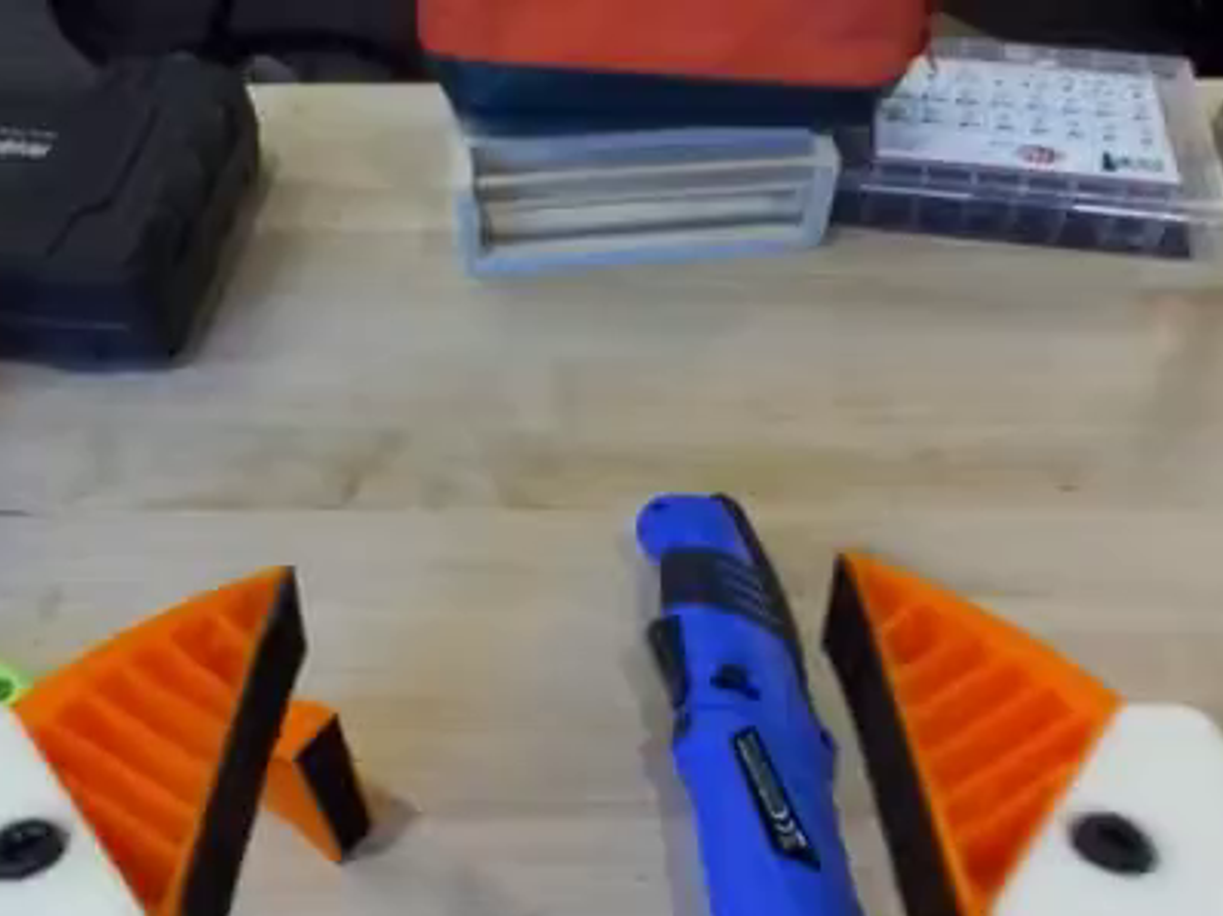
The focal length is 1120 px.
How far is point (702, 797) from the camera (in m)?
0.369
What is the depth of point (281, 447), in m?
0.498
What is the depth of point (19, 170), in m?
0.514
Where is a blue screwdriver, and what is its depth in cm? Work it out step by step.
Location: (754, 742)
Edge pixels: (696, 811), (831, 780)
Size in the image = sqrt((831 - 696)^2 + (811 - 780)^2) = 139 px
Actual size ≈ 4.6 cm
Depth = focal length * actual size / size in the image = 1120 * 4.6 / 139 = 37.1 cm
